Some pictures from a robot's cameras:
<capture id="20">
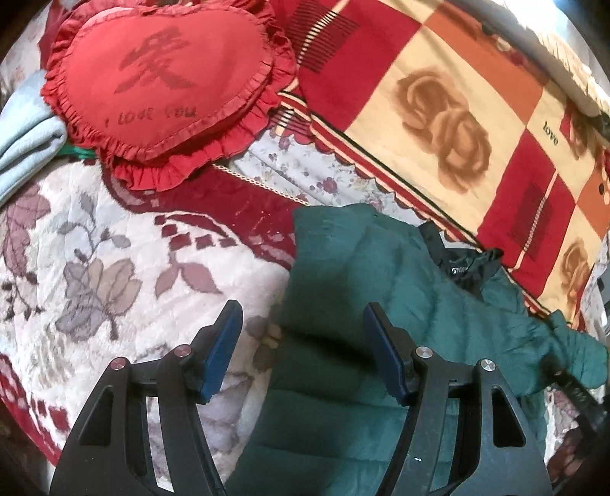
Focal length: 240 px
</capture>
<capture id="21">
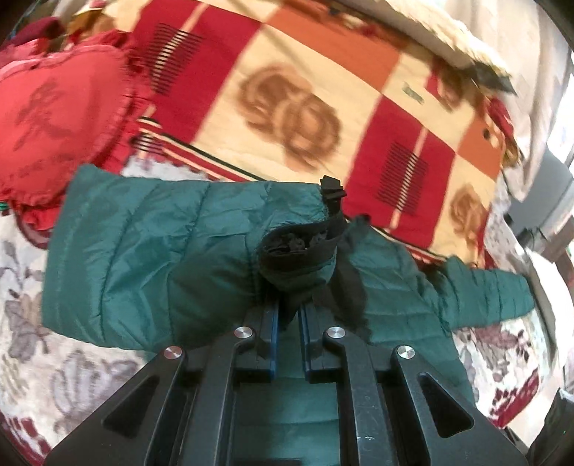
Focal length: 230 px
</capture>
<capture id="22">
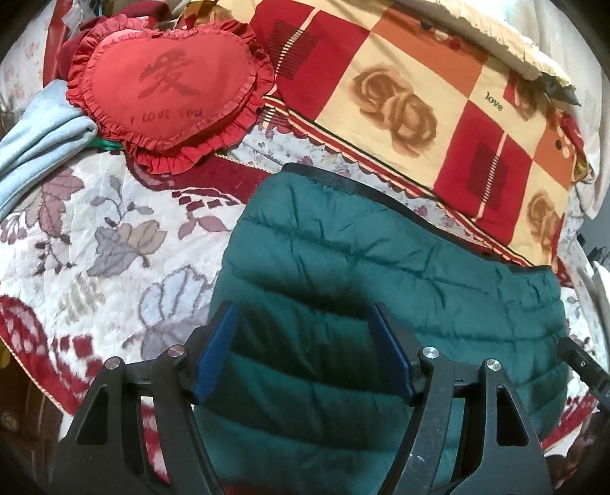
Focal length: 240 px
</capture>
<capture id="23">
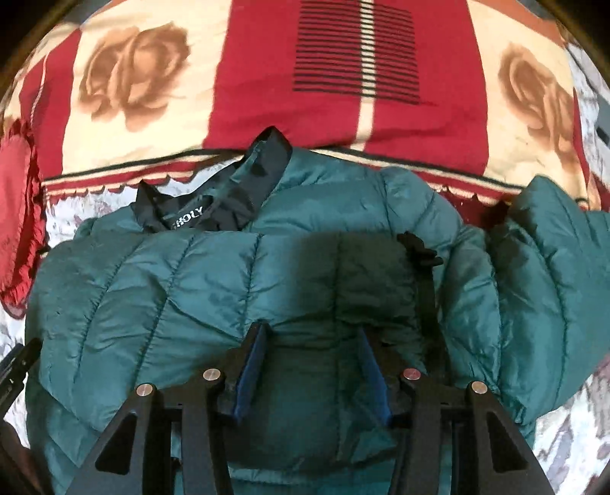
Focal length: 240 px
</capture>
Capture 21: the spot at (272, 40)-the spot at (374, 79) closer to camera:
spot at (272, 40)
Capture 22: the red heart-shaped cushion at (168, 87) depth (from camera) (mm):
291
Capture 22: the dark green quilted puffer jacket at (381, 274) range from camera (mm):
152
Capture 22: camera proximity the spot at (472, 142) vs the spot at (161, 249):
spot at (161, 249)
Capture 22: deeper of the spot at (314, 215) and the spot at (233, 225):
spot at (233, 225)
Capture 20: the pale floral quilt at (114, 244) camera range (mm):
233
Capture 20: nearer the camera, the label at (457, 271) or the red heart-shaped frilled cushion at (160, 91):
red heart-shaped frilled cushion
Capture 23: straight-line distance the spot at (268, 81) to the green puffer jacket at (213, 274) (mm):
174
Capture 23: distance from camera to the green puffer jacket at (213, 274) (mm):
117
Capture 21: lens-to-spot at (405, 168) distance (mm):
423
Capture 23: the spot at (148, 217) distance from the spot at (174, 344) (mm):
149
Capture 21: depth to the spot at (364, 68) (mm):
332
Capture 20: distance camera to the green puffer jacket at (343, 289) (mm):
190
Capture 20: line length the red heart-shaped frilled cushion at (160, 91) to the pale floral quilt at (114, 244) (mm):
209
